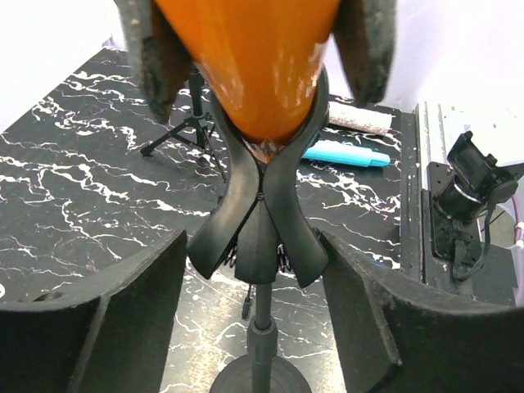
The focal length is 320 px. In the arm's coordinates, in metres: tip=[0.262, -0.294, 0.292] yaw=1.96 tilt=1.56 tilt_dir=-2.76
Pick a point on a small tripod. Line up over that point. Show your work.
Small tripod: at (197, 120)
Spot straight below the gripper: (251, 238)
Gap right in the picture: about -0.079 m
Gap up in the picture: about 0.325 m
Picture right, in the arm's axes = (cos(yaw), sin(yaw)) = (cos(1.96), sin(1.96)) = (-0.379, 0.925)
Picture up, in the arm's axes = (-sin(yaw), cos(yaw)) = (-0.925, -0.379)
Move = gap right * picture right + gap up * picture up = -0.079 * (-0.379, 0.925) + 0.325 * (-0.925, -0.379) = (-0.271, -0.196) m
New position = tip + move = (0.262, -0.294) + (-0.271, -0.196) = (-0.009, -0.490) m
Distance to move = sqrt((-0.271)^2 + (-0.196)^2) = 0.334 m
Lined up before moving (within 0.02 m)? 0.334 >= 0.02, so no
